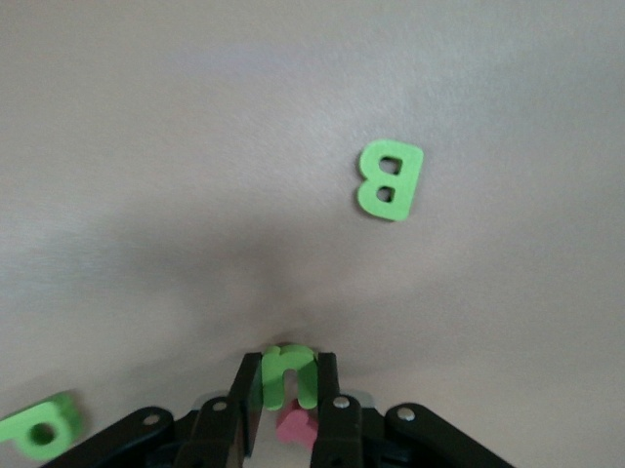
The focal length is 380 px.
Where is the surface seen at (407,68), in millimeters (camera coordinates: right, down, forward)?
(38, -69, 154)

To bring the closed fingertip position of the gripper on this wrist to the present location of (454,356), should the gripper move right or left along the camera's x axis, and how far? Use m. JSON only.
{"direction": "right", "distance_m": 0.074}

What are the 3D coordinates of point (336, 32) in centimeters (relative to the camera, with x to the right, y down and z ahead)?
(0.9, -8.2, 15.2)

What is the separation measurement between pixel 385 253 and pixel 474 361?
6.6 centimetres

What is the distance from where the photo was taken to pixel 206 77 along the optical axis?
15.2 cm

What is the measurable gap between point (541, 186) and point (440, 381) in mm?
98

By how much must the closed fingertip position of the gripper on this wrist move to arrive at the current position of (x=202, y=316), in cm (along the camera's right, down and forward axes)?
(-3.8, -2.5, 0.0)

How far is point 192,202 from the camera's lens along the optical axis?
158 mm

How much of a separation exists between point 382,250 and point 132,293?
10.9 centimetres

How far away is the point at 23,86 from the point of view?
0.150 metres

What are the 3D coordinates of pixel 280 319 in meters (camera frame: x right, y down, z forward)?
(-0.015, 0.037, 0.166)

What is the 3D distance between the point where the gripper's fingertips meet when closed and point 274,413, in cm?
2.4

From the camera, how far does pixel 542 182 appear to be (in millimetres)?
162

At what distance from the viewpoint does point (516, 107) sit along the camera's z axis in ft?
0.518

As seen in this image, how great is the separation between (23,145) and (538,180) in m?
0.216

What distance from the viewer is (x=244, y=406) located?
123mm

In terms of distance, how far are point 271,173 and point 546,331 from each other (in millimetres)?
143

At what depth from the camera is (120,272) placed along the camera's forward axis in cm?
16.1

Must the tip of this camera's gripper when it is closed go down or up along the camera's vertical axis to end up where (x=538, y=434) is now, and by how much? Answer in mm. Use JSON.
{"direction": "down", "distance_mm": 35}

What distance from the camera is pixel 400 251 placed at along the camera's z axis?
0.538ft

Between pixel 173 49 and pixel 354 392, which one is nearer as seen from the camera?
pixel 173 49

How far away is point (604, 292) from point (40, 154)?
9.90 inches

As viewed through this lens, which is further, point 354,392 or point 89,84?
point 354,392

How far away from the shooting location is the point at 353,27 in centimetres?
15.2
